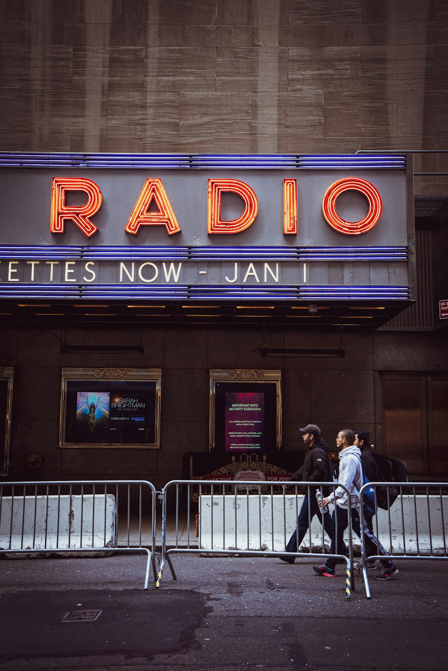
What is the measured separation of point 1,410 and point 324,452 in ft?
27.3

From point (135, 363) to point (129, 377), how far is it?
1.15 ft

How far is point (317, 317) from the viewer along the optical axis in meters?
11.9

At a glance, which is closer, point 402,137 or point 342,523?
point 342,523

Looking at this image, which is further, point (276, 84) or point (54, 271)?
point (276, 84)

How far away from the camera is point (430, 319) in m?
13.2

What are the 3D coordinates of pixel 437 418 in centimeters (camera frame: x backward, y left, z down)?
(-1320, -508, 197)

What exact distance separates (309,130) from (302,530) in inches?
382

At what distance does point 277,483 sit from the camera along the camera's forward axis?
7289 mm

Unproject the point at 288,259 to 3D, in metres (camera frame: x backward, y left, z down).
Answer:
(-10.30, -1.20, -1.41)

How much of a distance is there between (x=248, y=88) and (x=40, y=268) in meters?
7.09

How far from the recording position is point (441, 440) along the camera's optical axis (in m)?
13.1

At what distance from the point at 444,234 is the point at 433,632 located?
996 centimetres

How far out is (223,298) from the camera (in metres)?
10.2

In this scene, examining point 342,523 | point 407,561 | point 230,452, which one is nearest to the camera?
point 342,523

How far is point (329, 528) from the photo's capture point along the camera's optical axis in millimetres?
7582

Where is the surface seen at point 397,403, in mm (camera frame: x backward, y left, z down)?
(-13266, -4141, 1623)

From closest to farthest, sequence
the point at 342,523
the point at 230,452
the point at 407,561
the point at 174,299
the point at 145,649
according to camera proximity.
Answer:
the point at 145,649 < the point at 342,523 < the point at 407,561 < the point at 174,299 < the point at 230,452

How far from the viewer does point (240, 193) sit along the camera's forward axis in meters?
10.4

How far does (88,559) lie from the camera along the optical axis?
8336mm

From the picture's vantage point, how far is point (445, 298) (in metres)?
12.7

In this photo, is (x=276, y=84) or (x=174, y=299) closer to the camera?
(x=174, y=299)

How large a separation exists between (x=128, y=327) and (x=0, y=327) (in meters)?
2.99
